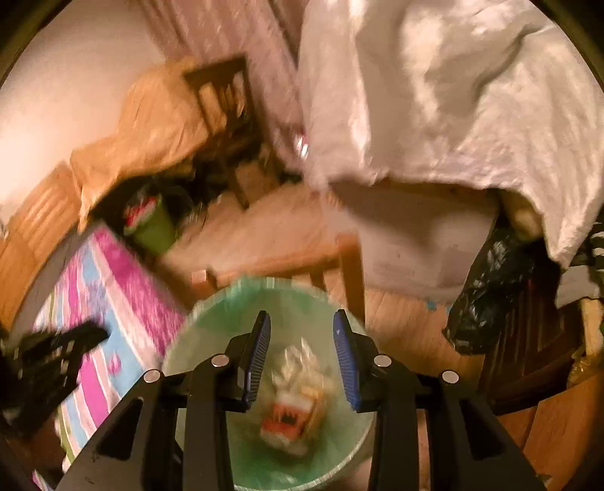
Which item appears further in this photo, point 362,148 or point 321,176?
point 321,176

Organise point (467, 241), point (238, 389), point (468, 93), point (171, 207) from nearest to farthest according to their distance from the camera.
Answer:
point (238, 389), point (468, 93), point (467, 241), point (171, 207)

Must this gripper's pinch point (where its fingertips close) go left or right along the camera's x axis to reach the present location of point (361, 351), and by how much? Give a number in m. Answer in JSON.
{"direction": "right", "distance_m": 0.023}

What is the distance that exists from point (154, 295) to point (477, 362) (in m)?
0.897

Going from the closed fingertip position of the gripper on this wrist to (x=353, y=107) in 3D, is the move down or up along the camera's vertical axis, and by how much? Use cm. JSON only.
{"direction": "up", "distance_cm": 26.1}

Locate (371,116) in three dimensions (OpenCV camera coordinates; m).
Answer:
(0.098, -0.198, 0.273)

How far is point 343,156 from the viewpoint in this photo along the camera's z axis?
34.9 cm

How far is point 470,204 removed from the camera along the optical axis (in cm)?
43.1

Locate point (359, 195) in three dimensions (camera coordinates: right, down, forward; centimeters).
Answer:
(15.0, -15.8, 57.3)

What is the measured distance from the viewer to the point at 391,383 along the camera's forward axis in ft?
0.213

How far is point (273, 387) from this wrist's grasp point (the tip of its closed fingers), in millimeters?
218

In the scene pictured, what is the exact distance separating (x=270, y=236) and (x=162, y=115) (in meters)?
1.116

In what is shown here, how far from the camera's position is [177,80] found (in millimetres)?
1082

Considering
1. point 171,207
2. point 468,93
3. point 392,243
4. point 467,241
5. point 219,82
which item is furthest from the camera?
point 171,207

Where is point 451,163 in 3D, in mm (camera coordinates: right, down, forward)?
(271, -169, 333)

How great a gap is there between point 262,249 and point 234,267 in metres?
0.168

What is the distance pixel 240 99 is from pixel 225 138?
0.852 ft

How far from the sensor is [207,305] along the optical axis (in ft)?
0.884

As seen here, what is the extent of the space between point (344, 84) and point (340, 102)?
0.111 feet

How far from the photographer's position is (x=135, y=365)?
0.862ft

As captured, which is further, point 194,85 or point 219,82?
point 219,82

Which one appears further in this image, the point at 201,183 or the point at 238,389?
the point at 201,183

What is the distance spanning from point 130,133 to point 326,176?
5.421 feet

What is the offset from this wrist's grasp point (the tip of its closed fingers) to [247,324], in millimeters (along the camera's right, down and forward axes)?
(-72, 51, 158)

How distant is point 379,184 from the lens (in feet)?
1.711

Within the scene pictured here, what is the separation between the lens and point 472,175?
32.5cm

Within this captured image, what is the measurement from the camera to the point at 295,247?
3.677ft
